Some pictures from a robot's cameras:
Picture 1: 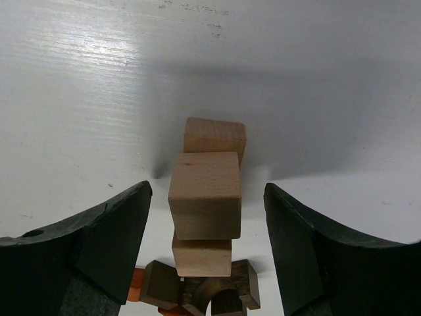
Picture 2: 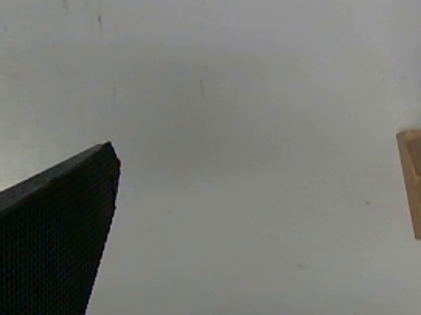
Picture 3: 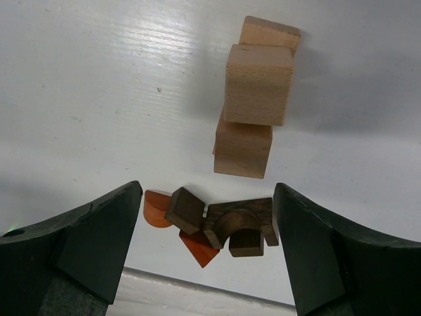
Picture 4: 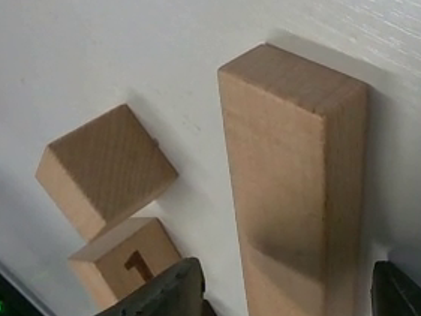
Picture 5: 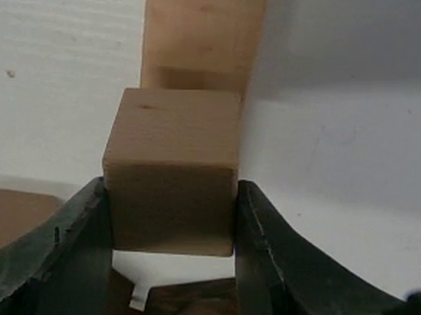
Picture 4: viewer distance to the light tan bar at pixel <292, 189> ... 13 cm
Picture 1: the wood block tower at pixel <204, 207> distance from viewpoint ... 11 cm
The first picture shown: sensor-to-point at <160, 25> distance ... 10 cm
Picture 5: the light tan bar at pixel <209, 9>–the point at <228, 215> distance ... 5 cm
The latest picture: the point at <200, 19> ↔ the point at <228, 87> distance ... 2 cm
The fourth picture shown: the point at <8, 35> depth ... 24 cm
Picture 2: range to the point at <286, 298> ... 46 cm
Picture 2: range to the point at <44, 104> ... 43 cm
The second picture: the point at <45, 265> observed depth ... 12 cm
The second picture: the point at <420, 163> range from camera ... 48 cm
